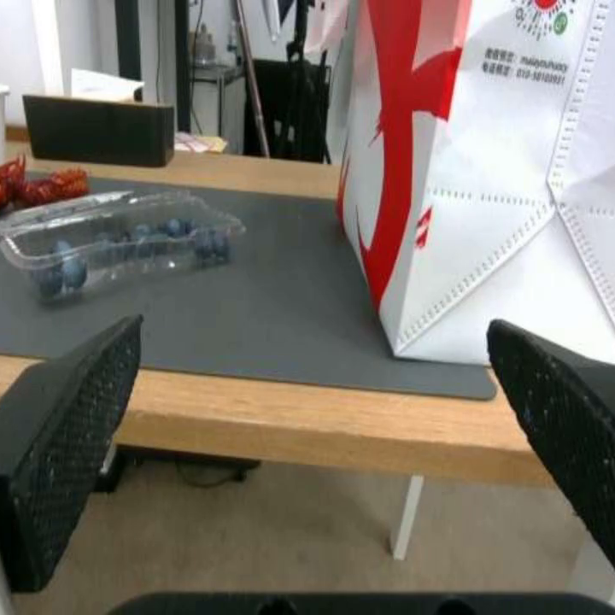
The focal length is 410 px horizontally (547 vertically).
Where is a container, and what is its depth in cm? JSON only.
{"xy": [128, 223], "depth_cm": 44.4}
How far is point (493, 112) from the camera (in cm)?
25.2
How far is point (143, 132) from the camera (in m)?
0.706
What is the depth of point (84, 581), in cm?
96.1
